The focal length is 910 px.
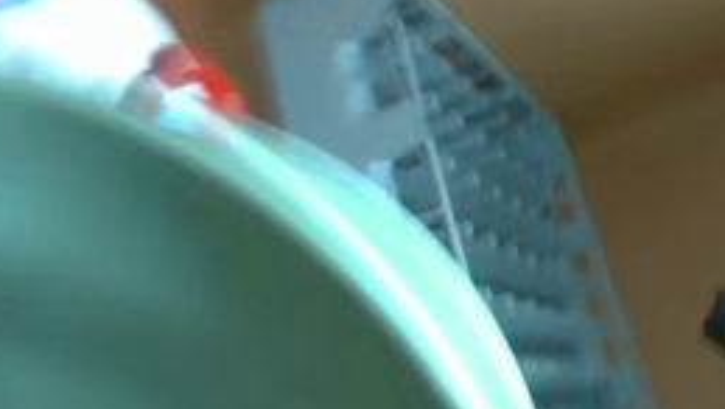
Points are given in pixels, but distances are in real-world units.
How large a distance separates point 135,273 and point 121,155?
0.64 inches

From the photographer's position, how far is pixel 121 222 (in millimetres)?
117

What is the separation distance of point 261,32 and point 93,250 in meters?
0.596

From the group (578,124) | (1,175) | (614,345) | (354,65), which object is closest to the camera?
(1,175)

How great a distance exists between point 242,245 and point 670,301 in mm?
1041

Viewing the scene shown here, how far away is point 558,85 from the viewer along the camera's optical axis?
1.016m

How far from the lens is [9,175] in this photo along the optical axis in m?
0.116

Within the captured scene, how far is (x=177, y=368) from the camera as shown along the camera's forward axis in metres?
0.124

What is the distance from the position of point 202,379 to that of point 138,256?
0.059 ft

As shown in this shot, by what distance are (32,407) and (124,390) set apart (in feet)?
0.043

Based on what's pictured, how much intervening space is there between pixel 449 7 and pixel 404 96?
0.196 metres

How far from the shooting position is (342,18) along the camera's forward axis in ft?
2.205

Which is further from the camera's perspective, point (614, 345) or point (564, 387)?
point (614, 345)

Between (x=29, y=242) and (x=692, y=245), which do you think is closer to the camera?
(x=29, y=242)

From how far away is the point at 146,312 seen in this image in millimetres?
122

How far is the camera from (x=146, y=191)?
0.115 m

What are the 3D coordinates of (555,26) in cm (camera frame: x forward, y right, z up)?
(87.8, 18.9, 17.5)

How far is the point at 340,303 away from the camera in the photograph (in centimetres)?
11.4

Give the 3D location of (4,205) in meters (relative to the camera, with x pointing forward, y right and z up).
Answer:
(0.118, -0.041, 0.000)

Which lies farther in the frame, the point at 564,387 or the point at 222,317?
the point at 564,387

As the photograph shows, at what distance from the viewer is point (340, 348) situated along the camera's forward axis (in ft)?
0.378

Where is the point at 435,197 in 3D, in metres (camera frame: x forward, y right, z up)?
(0.624, 0.051, 0.005)

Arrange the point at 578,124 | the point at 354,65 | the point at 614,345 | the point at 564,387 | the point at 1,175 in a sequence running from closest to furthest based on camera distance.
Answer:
the point at 1,175 → the point at 354,65 → the point at 564,387 → the point at 614,345 → the point at 578,124
